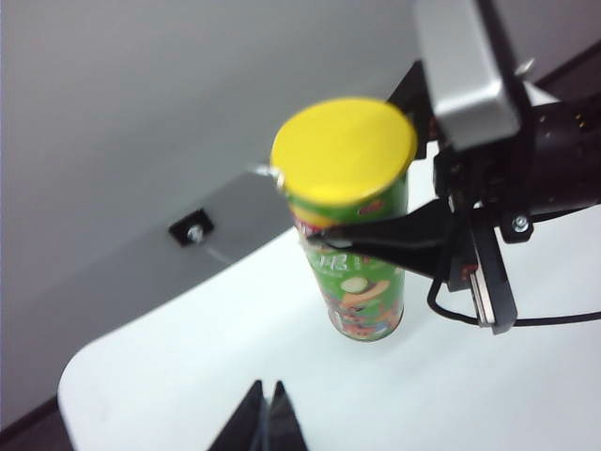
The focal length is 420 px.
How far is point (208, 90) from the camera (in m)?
0.760
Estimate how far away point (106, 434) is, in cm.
44.9
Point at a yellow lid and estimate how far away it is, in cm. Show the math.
Location: (339, 152)
Opposite edges: (283, 175), (408, 123)
Span in pixels = √((408 − 283)² + (175 − 123)²) = 135 px
True span ≈ 7.0 cm
Distance from the camera = focal length × true span / span in pixels = 420 × 7.0 / 135 = 21.8 cm
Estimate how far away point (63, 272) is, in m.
0.861
